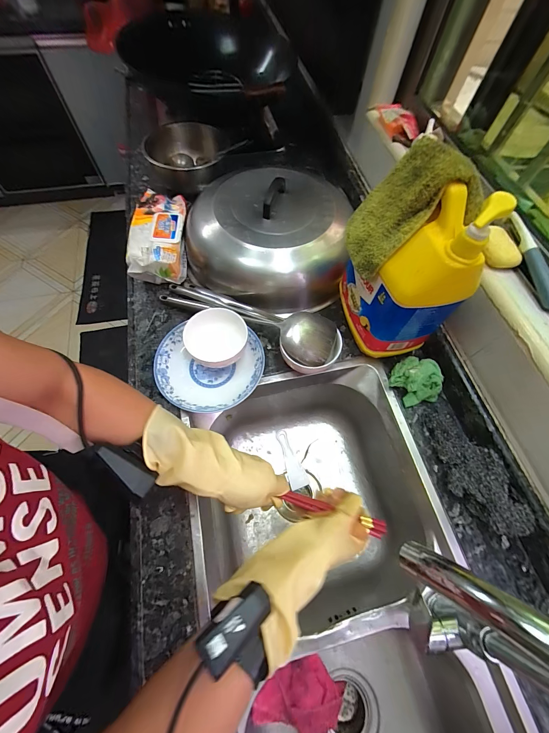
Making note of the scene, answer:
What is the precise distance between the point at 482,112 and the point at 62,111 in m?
1.89

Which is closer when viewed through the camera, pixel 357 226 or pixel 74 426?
pixel 74 426

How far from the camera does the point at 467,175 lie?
341mm

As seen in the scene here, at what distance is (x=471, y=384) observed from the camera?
19.25 inches

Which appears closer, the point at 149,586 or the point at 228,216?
the point at 149,586

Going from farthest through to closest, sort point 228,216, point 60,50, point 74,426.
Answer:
point 60,50 → point 228,216 → point 74,426

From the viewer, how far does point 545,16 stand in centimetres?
41.0

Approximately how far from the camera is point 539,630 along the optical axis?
0.15 meters

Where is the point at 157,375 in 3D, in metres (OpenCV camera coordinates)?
(-0.206, 0.015, 0.502)

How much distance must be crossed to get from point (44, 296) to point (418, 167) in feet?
6.16

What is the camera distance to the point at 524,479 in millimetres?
427

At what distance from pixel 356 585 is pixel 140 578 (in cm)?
38.0

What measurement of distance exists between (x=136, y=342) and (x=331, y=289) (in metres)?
0.42

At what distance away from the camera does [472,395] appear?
1.591ft

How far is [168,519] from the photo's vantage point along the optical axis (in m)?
0.44

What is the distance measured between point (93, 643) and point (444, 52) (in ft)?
4.31

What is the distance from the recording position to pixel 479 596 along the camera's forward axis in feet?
0.57

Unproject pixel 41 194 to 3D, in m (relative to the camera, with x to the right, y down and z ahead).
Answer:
(-1.416, -1.047, 1.733)

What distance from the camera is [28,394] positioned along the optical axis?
0.27 m

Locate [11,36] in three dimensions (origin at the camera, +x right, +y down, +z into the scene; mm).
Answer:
(-1080, -1355, 1171)

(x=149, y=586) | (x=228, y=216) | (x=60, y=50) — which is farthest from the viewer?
(x=60, y=50)

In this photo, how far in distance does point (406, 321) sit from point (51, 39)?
1.77m

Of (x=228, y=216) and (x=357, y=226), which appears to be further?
(x=228, y=216)
